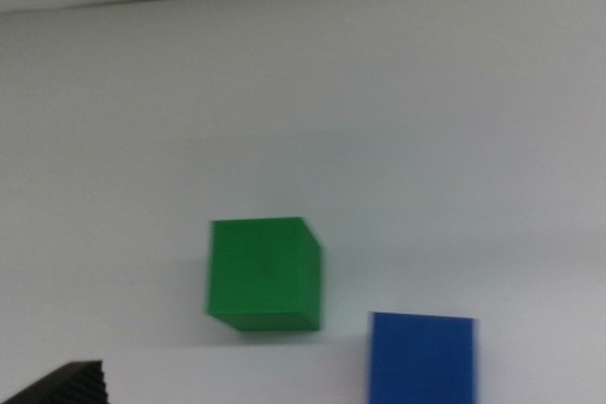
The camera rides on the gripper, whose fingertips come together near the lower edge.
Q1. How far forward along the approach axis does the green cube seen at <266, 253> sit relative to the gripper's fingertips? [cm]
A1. 19.6

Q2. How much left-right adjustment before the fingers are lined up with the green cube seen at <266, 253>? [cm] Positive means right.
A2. -4.9

